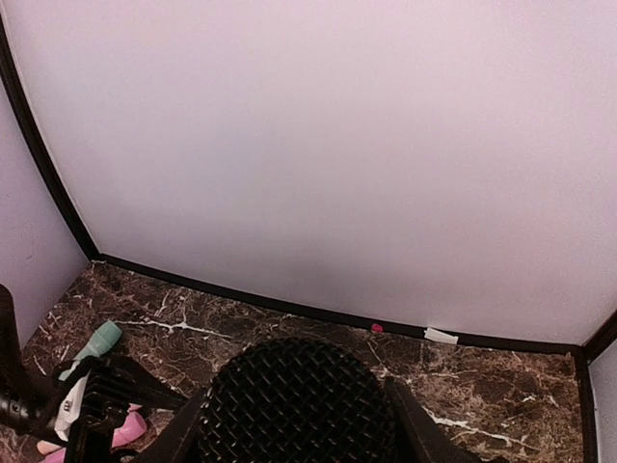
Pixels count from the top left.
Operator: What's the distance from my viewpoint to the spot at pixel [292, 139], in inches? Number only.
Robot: 15.9
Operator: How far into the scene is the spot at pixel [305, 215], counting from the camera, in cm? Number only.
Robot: 47.8
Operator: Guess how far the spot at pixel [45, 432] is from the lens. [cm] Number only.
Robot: 16.7
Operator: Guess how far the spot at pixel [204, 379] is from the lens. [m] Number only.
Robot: 0.498
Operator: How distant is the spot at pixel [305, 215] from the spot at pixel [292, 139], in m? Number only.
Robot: 0.120
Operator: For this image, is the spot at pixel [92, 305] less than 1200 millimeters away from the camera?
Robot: Yes.
